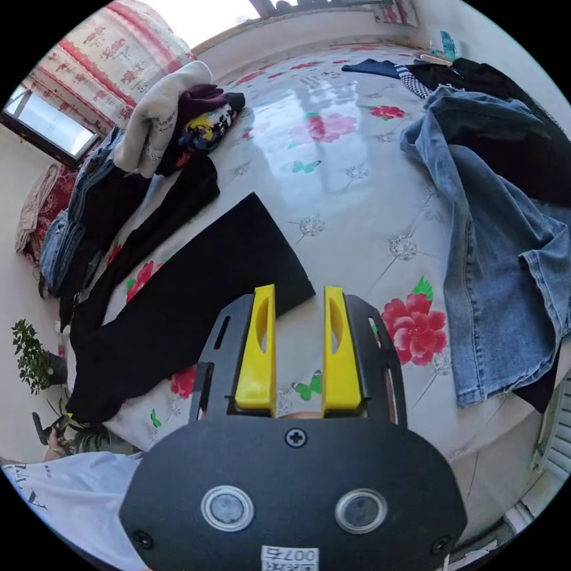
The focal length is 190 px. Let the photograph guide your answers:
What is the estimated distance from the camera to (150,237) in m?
0.366

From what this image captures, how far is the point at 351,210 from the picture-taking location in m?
0.218

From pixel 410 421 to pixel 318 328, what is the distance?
0.140m

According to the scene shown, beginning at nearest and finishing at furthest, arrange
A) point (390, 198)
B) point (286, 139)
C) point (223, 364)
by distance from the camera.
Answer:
point (223, 364)
point (390, 198)
point (286, 139)

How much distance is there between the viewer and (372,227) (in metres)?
0.203

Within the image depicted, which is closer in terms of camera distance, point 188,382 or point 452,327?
point 452,327

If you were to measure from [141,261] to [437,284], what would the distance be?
55.0cm

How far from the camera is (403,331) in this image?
0.163 metres

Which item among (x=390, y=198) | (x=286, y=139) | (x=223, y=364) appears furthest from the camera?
(x=286, y=139)

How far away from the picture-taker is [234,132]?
0.400 m

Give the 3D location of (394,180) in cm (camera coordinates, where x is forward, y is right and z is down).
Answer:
(21.0, 14.8, -14.6)

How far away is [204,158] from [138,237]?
0.256 m

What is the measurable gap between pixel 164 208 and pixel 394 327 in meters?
0.485

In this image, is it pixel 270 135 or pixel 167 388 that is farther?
pixel 270 135

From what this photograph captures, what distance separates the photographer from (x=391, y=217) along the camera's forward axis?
7.79 inches

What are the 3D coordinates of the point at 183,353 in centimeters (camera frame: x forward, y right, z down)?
(22.2, -13.8, 9.1)

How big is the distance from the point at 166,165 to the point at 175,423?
0.628 m

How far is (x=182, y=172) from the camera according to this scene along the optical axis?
33.9 centimetres

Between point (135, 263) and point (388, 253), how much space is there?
1.695ft

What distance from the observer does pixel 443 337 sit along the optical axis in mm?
145

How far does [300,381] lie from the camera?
0.590ft

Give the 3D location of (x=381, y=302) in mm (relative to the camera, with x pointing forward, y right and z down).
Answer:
(178, 99, 17)
